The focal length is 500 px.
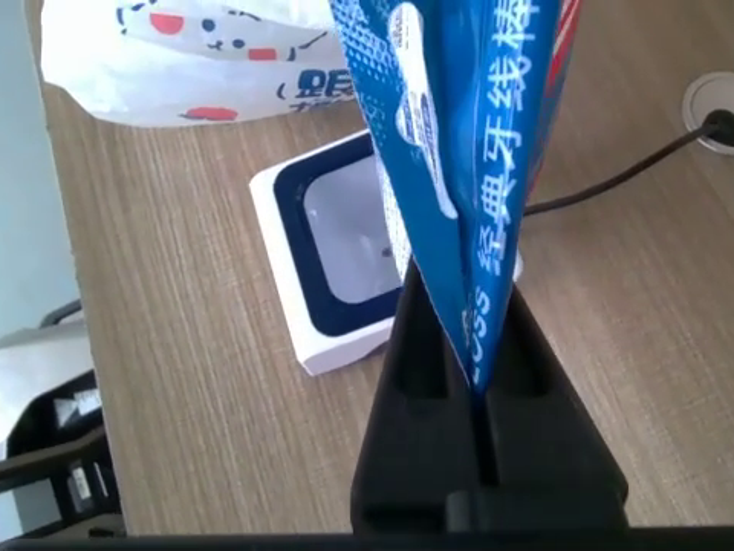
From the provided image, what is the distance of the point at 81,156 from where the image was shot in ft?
0.949

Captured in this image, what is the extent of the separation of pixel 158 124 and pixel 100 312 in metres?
0.109

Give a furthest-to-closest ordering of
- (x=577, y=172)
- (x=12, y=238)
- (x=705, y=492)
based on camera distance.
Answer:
(x=12, y=238) → (x=577, y=172) → (x=705, y=492)

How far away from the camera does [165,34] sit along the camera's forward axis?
9.28 inches

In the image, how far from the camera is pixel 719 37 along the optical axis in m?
0.287

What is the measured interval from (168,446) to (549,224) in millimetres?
218

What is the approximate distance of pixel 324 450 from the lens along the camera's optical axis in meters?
0.233

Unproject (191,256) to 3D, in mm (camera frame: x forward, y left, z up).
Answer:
(266, 90, 10)

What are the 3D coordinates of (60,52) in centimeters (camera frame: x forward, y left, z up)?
(25.6, 15.0, 10.9)

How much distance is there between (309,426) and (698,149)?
256mm

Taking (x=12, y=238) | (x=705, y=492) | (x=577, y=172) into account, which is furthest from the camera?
(x=12, y=238)

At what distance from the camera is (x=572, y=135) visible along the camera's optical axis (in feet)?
0.900

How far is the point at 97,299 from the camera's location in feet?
0.865

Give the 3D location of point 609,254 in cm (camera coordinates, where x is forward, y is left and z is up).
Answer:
(25.0, -12.6, 1.1)

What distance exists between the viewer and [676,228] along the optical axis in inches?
9.88

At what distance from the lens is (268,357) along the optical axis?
0.812 ft

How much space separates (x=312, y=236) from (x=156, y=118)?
0.124 meters

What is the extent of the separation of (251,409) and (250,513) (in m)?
0.045

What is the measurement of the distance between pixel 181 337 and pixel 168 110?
4.90 inches

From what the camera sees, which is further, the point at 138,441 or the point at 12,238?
the point at 12,238

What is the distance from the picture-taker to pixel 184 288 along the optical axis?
26.1 centimetres

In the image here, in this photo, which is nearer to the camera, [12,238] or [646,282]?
[646,282]
